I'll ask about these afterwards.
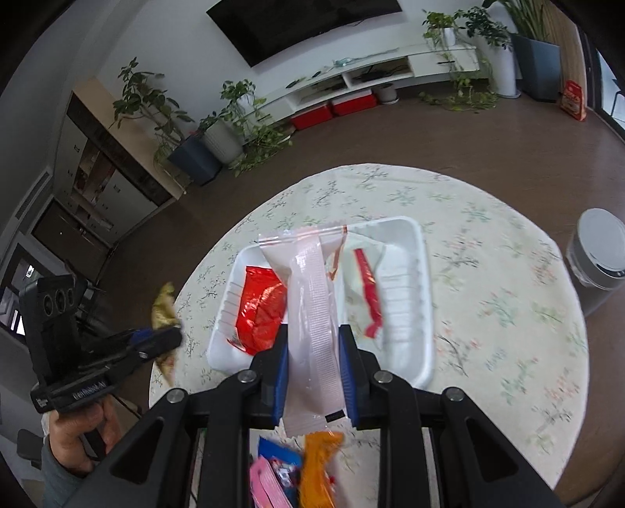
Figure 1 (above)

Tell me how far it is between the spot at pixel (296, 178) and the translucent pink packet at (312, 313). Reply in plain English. roughly 146.5 centimetres
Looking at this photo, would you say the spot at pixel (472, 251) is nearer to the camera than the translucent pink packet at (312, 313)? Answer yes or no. No.
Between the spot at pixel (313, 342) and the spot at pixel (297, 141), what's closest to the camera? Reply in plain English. The spot at pixel (313, 342) sits closer.
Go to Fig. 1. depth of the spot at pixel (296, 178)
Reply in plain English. 143.7 centimetres from the camera.
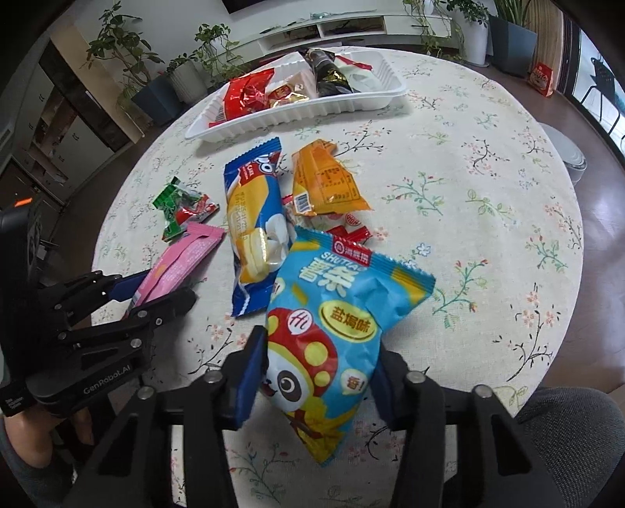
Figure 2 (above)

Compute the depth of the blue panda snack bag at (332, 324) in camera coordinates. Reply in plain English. That's 9.4 centimetres.
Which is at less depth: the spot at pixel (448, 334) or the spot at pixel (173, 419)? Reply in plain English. The spot at pixel (173, 419) is closer to the camera.
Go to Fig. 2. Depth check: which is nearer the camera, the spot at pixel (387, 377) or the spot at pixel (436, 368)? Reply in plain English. It looks like the spot at pixel (387, 377) is nearer.
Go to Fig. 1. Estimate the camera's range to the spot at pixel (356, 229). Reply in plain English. The spot at pixel (356, 229) sits about 29.5 centimetres away.
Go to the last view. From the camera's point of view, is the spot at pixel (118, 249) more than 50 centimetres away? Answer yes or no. No.
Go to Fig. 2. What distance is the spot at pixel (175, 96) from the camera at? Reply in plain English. 163.5 centimetres from the camera.
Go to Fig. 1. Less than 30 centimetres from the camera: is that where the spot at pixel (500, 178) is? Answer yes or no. No.
